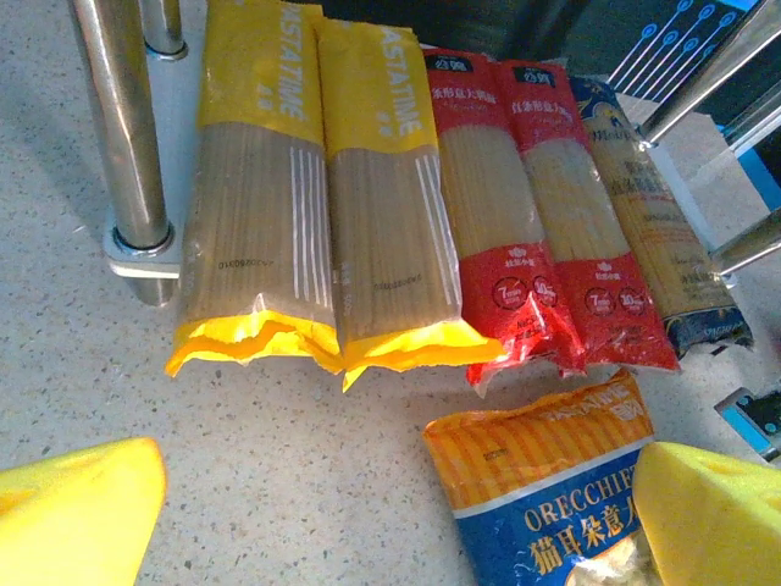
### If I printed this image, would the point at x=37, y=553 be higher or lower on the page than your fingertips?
lower

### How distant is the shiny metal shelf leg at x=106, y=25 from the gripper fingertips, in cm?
16.3

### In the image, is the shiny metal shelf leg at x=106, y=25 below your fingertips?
no

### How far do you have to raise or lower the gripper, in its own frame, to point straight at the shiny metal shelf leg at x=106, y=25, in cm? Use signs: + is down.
-8.1

